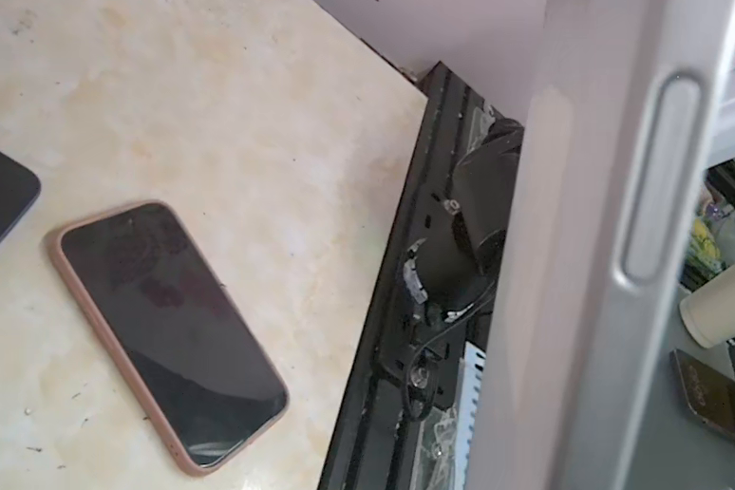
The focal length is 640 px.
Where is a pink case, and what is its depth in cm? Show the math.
Location: (196, 469)
Endpoints: (99, 215), (244, 445)
Size in pixels = sqrt((244 - 99)^2 + (445 - 215)^2) = 272 px
Physical size ≈ 15.2 cm
Depth = focal length * physical size / size in pixels = 640 * 15.2 / 272 = 35.8 cm
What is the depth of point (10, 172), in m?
0.355
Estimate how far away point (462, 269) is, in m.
0.488
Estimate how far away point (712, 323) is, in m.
0.832
